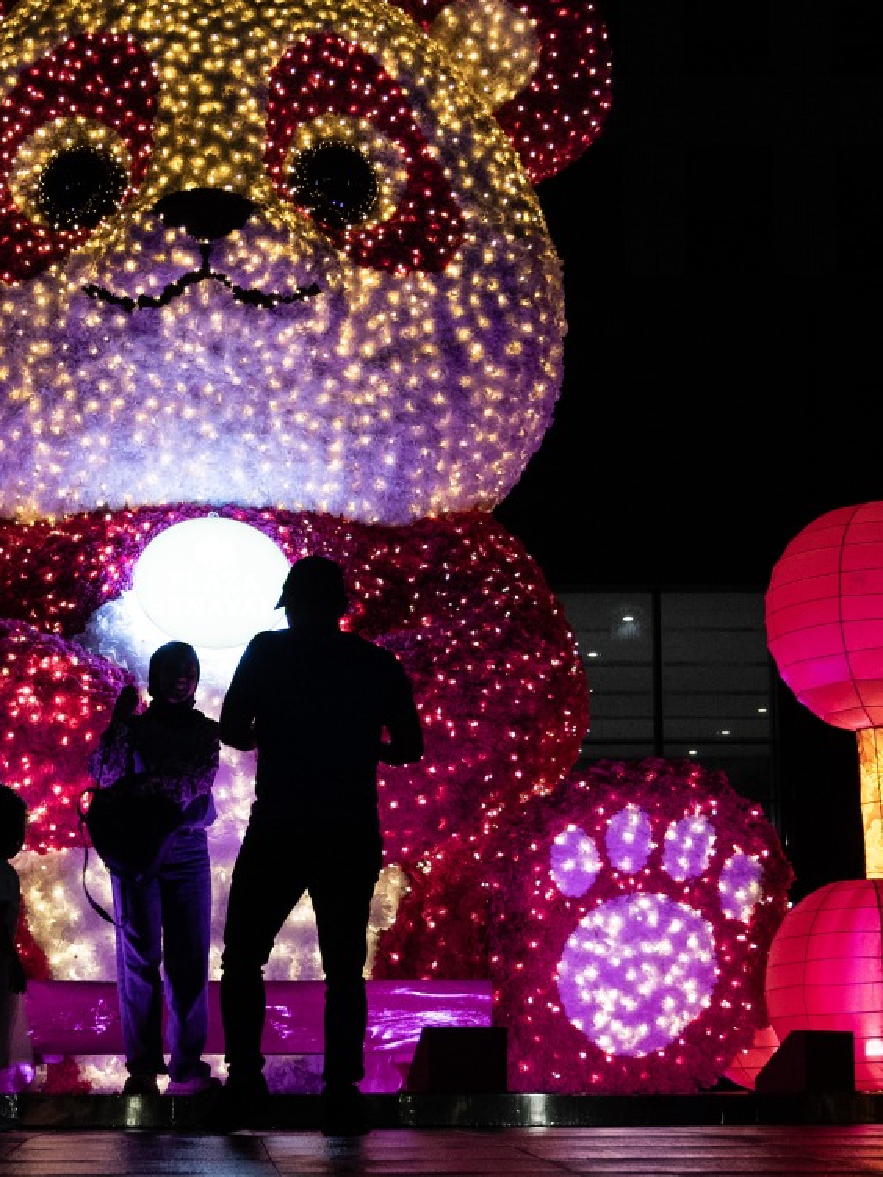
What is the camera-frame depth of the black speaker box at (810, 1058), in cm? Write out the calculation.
Edges: (755, 1079), (854, 1079)
True size parallel to the image plane ≈ 29.1 cm
Apparent size = 854 − 755 = 99 px
Focal length ≈ 2790 px
Distance = focal length × true size / apparent size = 2790 × 29.1 / 99 = 820.1 cm
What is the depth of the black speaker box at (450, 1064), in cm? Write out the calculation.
Edges: (409, 1064), (507, 1064)
True size parallel to the image plane ≈ 28.0 cm
Apparent size = 507 − 409 = 98 px
Distance = focal length × true size / apparent size = 2790 × 28.0 / 98 = 797.1 cm
